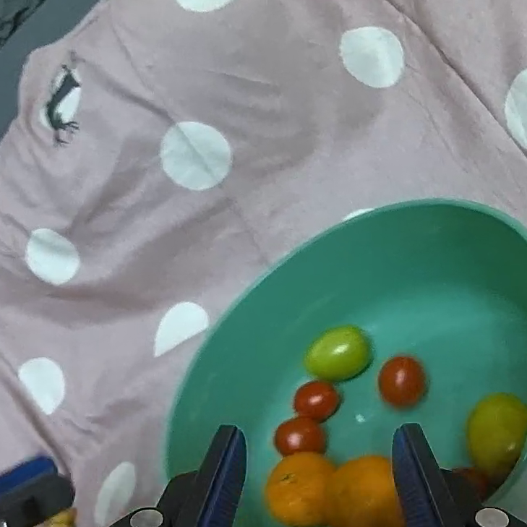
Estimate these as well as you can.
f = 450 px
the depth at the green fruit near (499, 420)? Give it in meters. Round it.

About 0.17m

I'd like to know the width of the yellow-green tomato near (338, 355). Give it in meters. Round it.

About 0.04m

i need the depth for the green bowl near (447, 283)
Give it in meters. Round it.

About 0.25m

